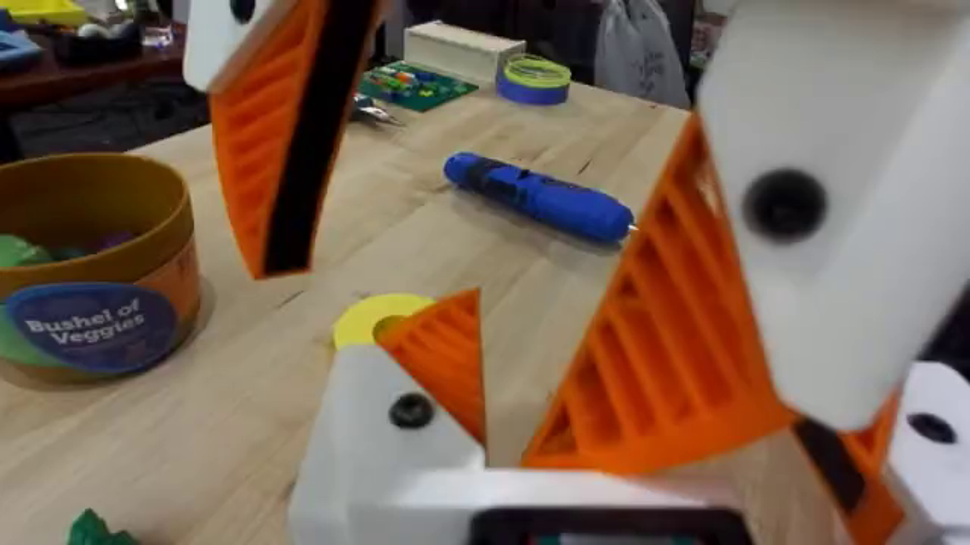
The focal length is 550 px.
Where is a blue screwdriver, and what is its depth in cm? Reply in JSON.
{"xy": [570, 206], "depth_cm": 53.1}
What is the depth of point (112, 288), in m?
0.31
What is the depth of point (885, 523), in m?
0.13
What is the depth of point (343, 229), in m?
0.52
